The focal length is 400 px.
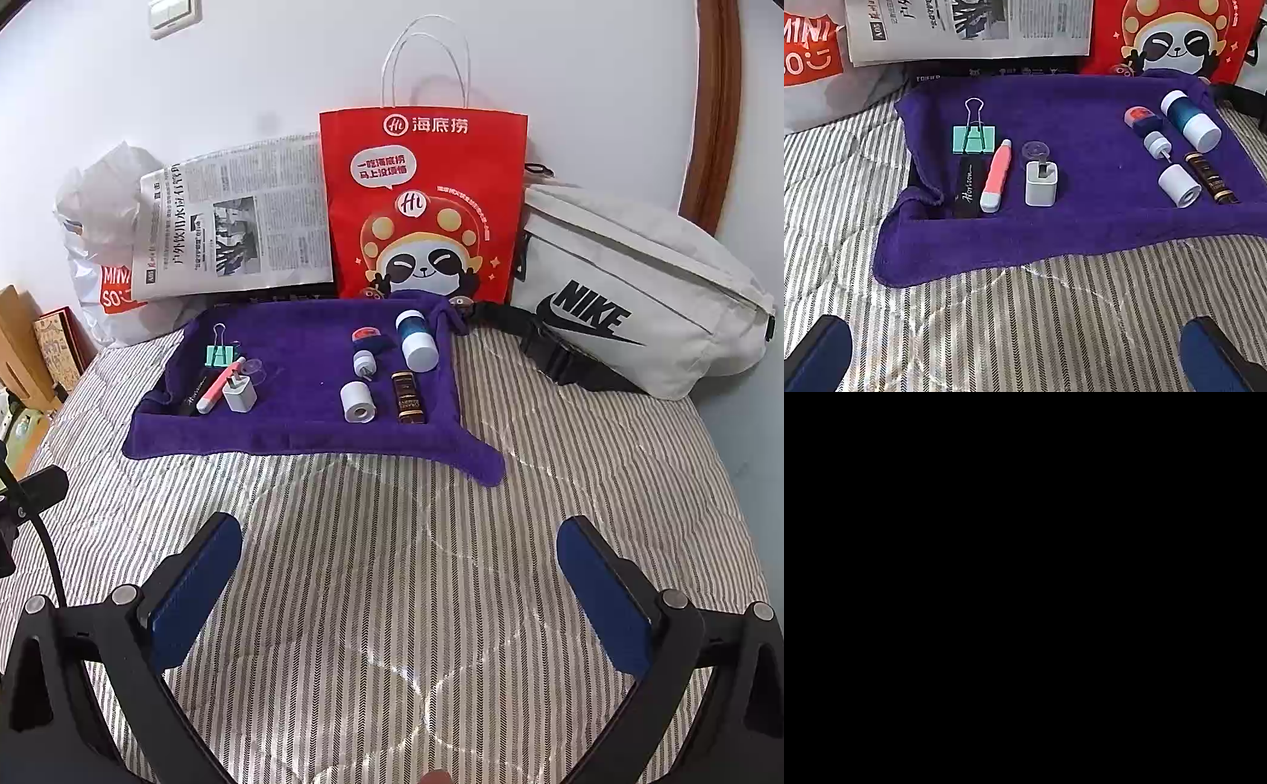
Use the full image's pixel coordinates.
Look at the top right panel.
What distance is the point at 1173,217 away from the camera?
12.06 inches

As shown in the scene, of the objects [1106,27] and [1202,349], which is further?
[1106,27]

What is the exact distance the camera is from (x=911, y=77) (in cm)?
46.4

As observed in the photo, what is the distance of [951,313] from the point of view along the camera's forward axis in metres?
0.280

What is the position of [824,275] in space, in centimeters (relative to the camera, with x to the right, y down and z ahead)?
(-16.7, 6.6, 29.4)

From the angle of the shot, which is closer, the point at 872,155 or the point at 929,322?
the point at 929,322

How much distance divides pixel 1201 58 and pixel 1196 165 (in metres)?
0.174

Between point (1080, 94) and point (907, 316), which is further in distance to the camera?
point (1080, 94)

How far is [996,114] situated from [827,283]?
9.77 inches

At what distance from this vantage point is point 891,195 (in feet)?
1.172

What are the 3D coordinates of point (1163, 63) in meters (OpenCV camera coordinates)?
(0.173, -0.166, 0.456)

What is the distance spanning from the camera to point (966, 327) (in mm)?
273

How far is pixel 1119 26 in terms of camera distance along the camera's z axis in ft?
1.382

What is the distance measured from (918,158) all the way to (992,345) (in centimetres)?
17.2

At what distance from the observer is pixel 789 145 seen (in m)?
0.402

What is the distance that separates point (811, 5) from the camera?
286 mm

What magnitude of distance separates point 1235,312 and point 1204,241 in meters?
0.073
